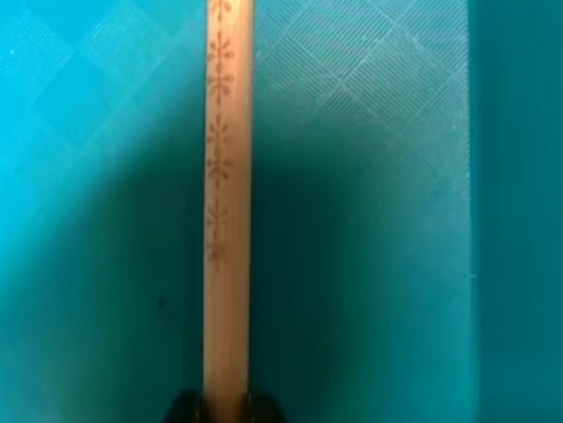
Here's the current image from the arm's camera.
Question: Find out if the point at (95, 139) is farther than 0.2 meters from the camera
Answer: no

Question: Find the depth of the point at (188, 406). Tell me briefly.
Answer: Depth: 0.084 meters.

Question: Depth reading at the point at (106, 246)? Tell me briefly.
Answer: The depth is 0.097 meters.

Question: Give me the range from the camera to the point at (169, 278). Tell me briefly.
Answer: 0.098 meters from the camera.

